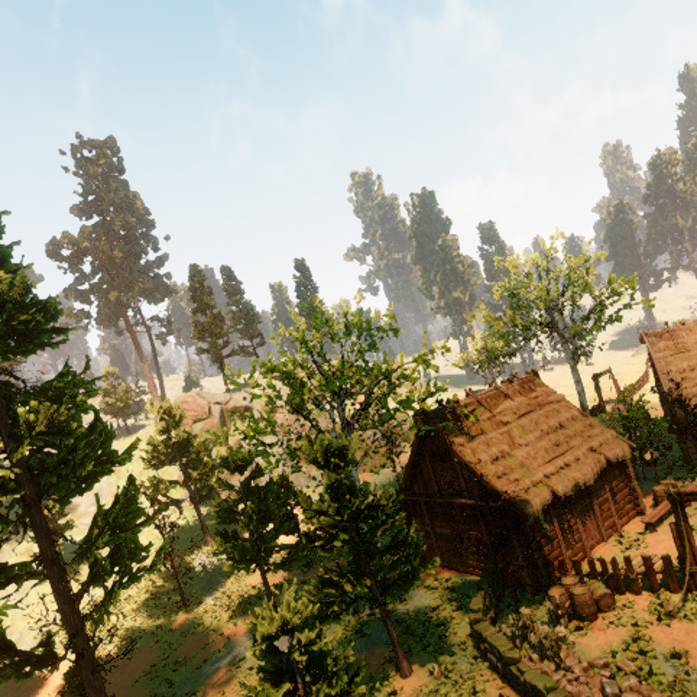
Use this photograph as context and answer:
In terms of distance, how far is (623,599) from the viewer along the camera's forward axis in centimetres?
1492

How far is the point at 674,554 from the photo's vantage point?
54.7 ft

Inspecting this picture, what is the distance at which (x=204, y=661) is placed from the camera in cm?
2189

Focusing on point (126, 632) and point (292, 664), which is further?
point (126, 632)

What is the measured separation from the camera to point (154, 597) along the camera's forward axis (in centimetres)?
3009

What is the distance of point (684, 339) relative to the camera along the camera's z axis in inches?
1076

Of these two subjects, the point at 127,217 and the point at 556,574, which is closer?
the point at 556,574

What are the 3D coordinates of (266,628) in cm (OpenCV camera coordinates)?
(-164, 577, 930)

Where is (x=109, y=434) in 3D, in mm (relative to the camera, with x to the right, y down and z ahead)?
(-9247, 3481, 18848)

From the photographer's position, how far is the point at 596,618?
1434 centimetres

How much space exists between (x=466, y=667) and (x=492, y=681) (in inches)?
48.7

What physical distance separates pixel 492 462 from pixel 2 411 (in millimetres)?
19026

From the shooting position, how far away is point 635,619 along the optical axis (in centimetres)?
1370

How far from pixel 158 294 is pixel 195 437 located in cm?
4167

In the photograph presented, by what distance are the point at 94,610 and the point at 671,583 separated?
20.1m

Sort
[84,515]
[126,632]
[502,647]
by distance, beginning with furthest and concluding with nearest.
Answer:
1. [84,515]
2. [126,632]
3. [502,647]

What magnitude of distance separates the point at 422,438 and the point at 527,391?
6522mm

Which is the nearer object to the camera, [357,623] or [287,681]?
[287,681]

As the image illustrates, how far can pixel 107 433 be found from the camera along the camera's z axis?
18206 millimetres

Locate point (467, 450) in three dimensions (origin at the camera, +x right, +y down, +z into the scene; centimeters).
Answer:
(524, 450, 1941)

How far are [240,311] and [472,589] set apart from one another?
55.3 meters

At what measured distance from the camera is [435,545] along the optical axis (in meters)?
22.3

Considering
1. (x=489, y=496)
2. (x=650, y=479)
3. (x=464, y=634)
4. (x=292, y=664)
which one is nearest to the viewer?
(x=292, y=664)
